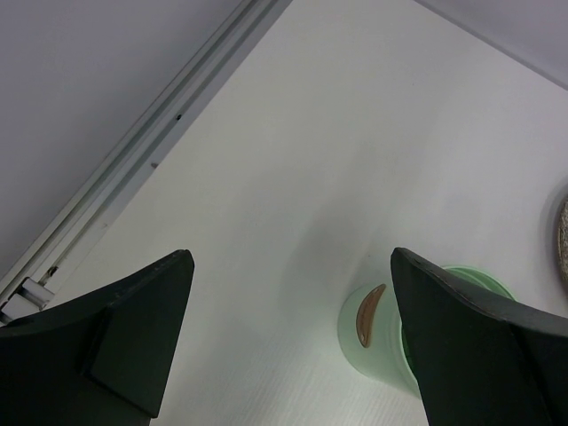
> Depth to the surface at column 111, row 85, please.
38.1 cm
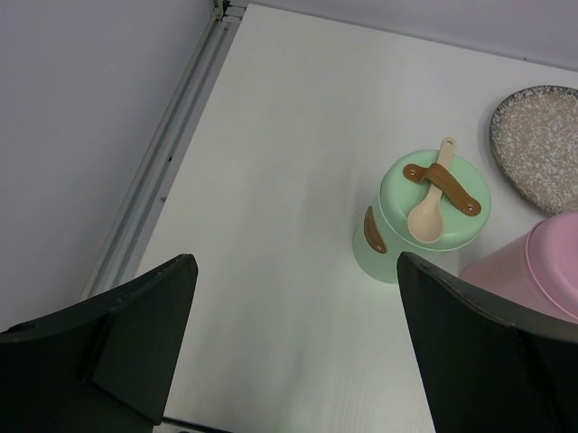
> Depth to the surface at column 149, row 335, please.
10.4 cm
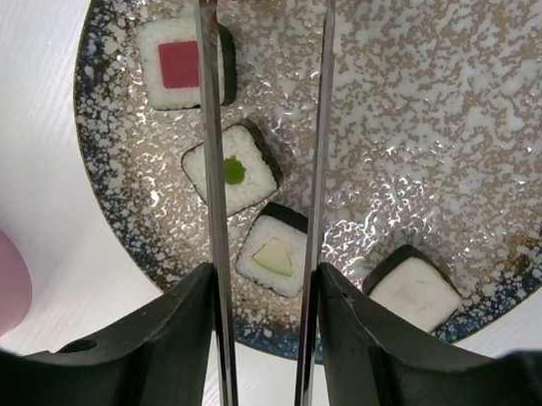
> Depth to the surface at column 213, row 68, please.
18.6 cm
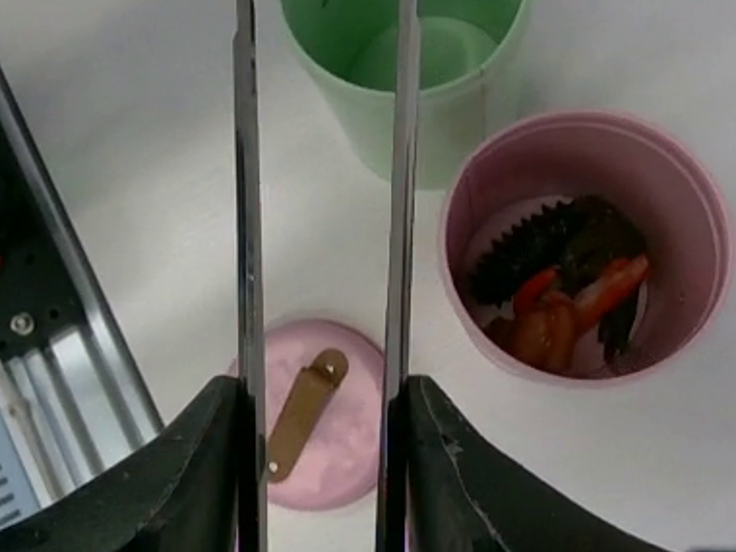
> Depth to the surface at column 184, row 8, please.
48.6 cm
